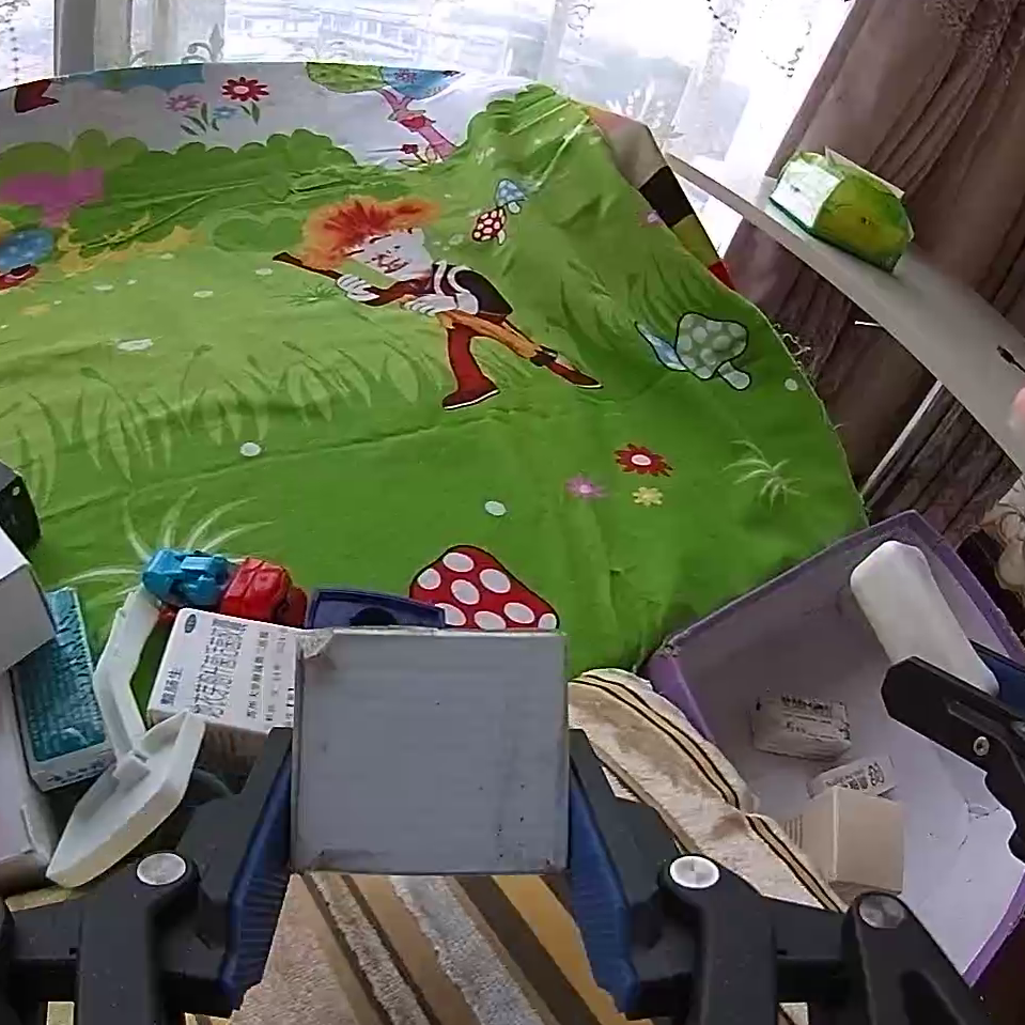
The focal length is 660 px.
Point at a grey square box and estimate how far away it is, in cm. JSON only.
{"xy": [432, 760], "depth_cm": 9.8}
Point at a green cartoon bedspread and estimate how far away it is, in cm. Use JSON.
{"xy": [337, 322], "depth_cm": 40.5}
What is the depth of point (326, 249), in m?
0.462
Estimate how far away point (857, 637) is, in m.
0.457
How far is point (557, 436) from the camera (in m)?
0.366
